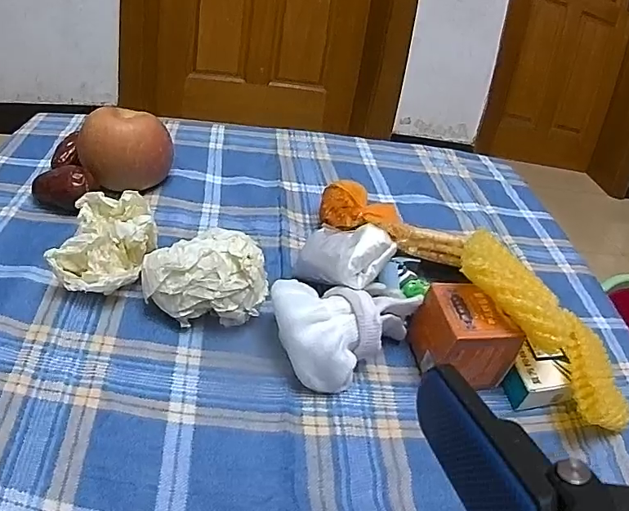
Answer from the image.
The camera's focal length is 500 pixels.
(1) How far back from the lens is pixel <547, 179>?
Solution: ~206.5 cm
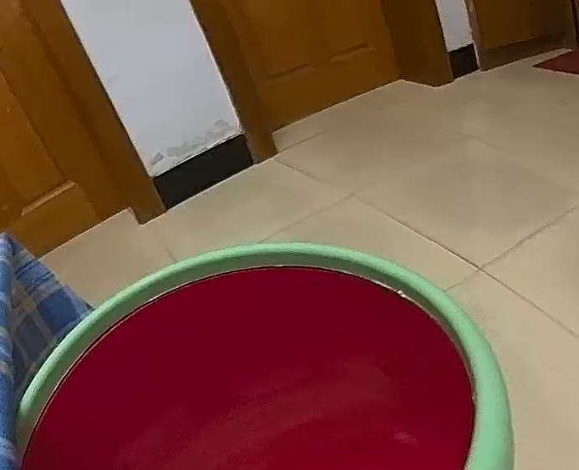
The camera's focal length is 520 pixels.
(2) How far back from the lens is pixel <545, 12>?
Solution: ~219.9 cm
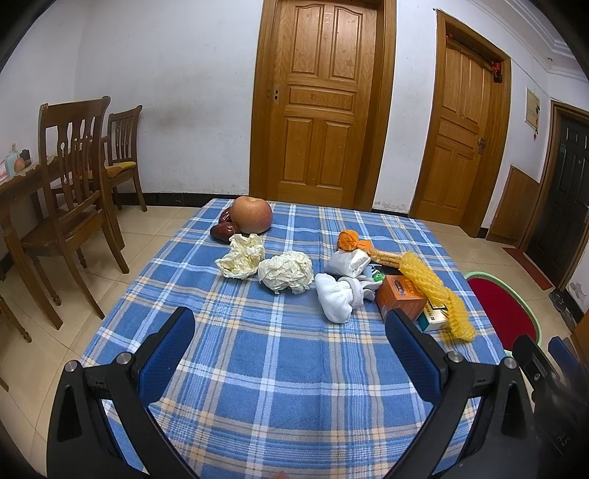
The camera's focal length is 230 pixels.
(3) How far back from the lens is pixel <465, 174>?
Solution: ~168.2 cm
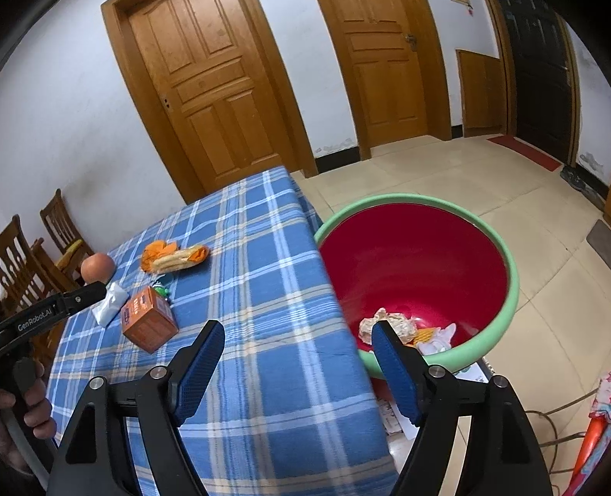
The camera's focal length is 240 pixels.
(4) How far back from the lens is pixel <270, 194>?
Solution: ~36.6 cm
